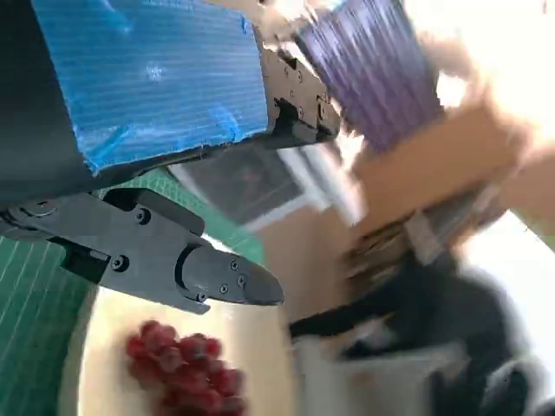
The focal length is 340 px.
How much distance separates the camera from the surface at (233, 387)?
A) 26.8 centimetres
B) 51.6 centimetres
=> A) 26.8 centimetres
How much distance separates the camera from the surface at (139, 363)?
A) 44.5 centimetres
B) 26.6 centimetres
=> B) 26.6 centimetres
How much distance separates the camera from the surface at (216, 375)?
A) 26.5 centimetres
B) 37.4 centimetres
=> A) 26.5 centimetres
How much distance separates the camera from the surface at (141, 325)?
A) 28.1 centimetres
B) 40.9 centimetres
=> A) 28.1 centimetres
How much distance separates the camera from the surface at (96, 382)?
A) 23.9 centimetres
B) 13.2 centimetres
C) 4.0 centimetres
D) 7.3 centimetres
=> A) 23.9 centimetres
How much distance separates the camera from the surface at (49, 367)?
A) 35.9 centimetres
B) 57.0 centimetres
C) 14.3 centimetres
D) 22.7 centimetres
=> D) 22.7 centimetres
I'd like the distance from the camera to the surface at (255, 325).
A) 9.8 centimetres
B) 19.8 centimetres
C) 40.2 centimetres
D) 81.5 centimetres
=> C) 40.2 centimetres
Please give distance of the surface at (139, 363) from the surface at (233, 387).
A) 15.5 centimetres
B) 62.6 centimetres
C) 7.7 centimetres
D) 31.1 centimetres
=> C) 7.7 centimetres
